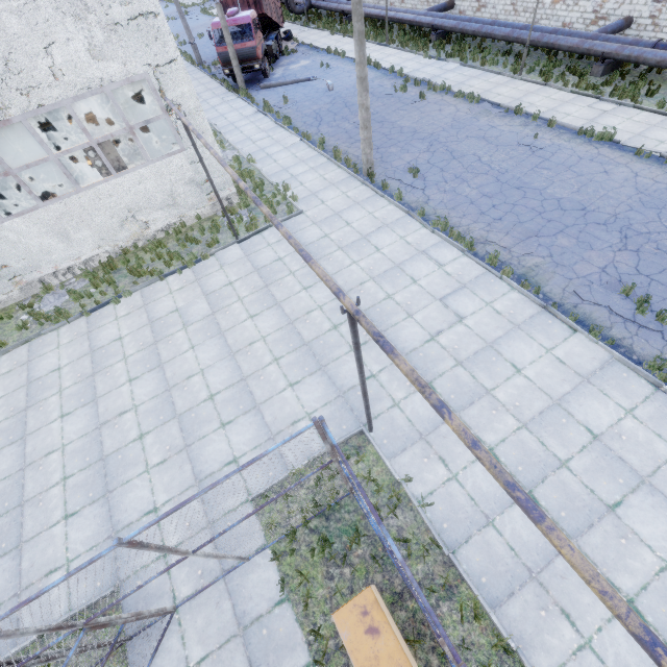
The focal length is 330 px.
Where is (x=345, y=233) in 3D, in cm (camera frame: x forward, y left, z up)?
(1258, -45, 375)

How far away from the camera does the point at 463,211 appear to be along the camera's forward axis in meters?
12.3

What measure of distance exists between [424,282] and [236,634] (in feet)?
31.3

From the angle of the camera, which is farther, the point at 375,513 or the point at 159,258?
the point at 159,258

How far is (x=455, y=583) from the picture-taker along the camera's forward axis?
19.8ft

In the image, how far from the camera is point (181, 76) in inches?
444

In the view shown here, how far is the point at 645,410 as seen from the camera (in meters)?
7.30

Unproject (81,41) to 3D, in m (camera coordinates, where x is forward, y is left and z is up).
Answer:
(9.66, 7.29, 8.46)

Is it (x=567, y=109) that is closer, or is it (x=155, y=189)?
(x=155, y=189)

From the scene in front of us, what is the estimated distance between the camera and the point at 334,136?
17.7 metres

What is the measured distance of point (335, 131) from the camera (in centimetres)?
1797

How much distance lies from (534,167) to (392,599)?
15226 mm

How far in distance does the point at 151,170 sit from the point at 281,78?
58.6 ft

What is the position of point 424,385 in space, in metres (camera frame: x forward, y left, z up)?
(3.50, -0.96, -0.54)

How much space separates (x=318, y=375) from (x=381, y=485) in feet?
10.7

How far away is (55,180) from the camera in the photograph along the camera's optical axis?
11.6 metres

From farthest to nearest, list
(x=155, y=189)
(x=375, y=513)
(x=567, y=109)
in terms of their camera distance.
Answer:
(x=567, y=109)
(x=155, y=189)
(x=375, y=513)

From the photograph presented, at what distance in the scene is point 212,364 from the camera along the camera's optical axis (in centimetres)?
984

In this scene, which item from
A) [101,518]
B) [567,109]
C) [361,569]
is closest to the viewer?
[361,569]

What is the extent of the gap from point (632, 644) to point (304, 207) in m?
14.7

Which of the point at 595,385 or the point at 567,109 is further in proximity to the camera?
the point at 567,109

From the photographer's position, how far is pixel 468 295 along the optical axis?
992 centimetres

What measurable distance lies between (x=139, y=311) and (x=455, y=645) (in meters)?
12.4
